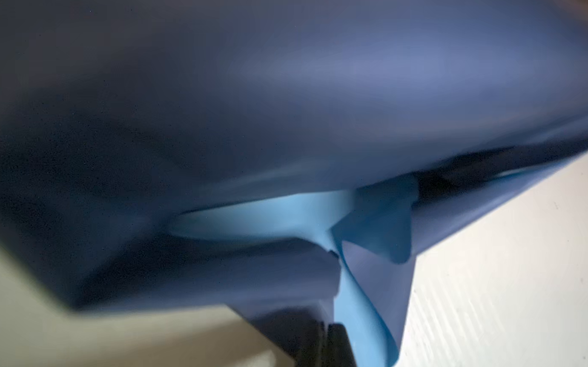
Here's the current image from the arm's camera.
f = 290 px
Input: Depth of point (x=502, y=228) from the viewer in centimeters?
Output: 14.9 centimetres
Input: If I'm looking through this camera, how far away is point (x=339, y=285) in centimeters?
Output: 10.8 centimetres
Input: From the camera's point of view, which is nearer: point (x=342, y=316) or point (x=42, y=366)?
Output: point (x=42, y=366)
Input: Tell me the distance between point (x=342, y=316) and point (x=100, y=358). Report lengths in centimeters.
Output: 7.4 centimetres
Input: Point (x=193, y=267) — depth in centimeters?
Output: 9.5 centimetres
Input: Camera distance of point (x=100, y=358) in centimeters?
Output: 8.4 centimetres
